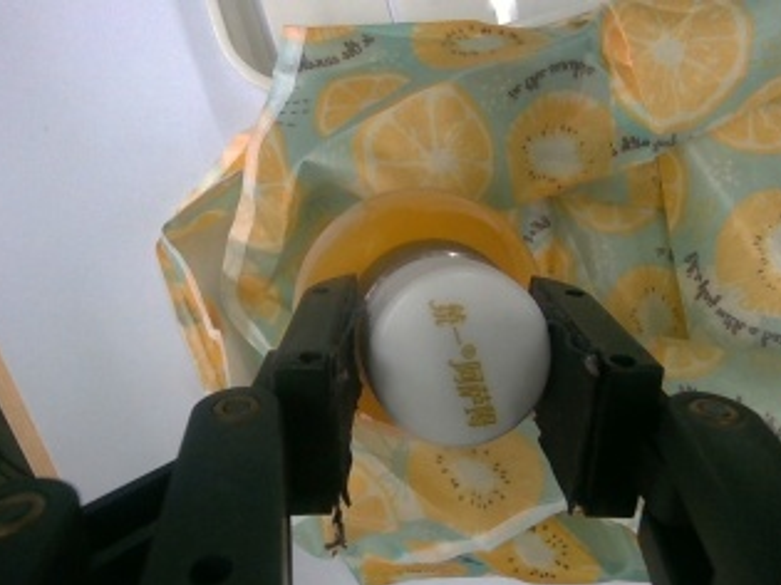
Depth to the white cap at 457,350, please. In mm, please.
89 millimeters
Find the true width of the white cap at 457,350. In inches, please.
1.2 inches
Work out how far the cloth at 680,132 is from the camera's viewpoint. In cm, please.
19.1 centimeters
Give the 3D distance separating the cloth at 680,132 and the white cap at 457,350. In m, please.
0.154 meters
